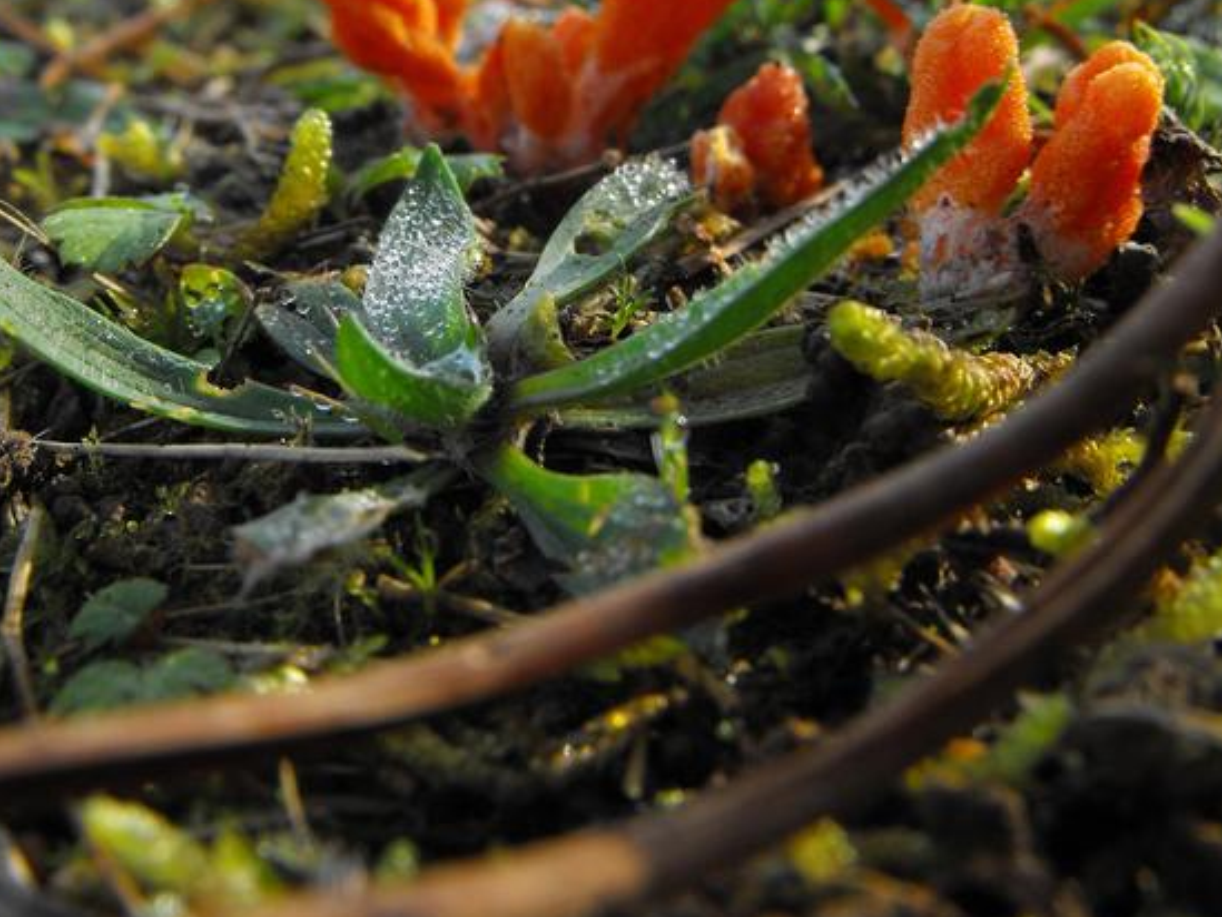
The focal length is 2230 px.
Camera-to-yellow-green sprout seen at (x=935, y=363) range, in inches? 4.4
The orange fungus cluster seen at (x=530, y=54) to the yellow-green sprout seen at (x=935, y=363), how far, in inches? 1.6
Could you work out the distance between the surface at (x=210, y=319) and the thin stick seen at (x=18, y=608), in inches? 0.9
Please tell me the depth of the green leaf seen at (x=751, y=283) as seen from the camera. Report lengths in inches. 4.4
